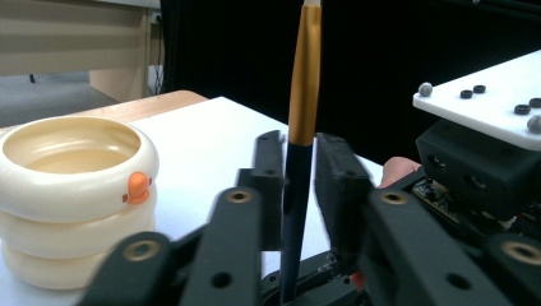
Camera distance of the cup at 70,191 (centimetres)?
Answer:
Roughly 15.9 cm.
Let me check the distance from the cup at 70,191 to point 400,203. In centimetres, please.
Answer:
Roughly 17.4 cm.
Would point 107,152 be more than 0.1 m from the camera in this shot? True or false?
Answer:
True.
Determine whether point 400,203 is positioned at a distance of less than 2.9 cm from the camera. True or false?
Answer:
False.
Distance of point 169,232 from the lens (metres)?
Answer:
Roughly 0.267 m.
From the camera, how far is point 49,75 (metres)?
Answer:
Roughly 2.056 m.
